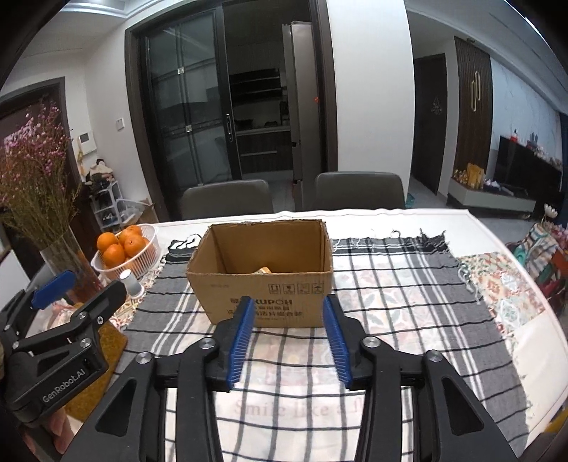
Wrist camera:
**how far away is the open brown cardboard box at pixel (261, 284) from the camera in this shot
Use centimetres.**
About 32 centimetres.

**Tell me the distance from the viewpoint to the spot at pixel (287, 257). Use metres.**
About 0.47 metres.

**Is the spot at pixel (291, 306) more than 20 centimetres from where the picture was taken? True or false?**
True.

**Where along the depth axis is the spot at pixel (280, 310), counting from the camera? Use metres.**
About 0.35 metres.

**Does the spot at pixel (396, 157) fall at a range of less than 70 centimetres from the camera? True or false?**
False.

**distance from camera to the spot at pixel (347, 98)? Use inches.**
About 46 inches.

